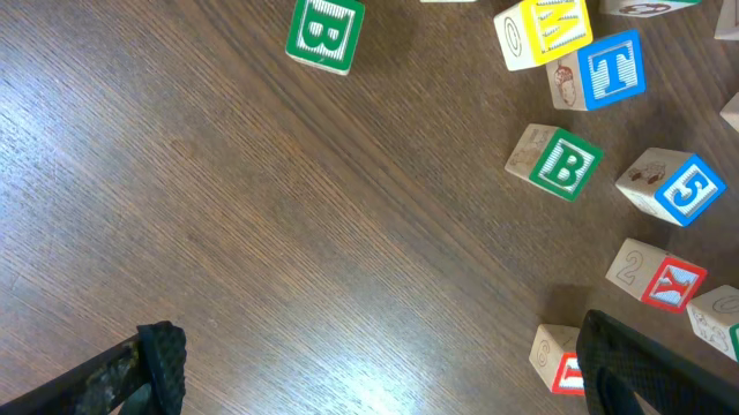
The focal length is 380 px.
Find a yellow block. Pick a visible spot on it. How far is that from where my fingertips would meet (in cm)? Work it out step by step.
Where the fingertips would meet: pixel (366, 340), depth ≈ 9.5 cm
Yellow block: pixel (555, 17), depth ≈ 17.2 cm
Ahead = object depth - fingertip depth = 17.2 - 9.5 = 7.7 cm
Right of the fingertips ≈ 8.7 cm
Down from the fingertips ≈ -12.2 cm
Distance = √(ahead² + right² + down²) = √(7.7² + 8.7² + (-12.2)²) = 16.8 cm
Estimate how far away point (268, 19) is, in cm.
19.3
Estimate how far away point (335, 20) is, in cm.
16.7
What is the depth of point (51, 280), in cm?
22.5
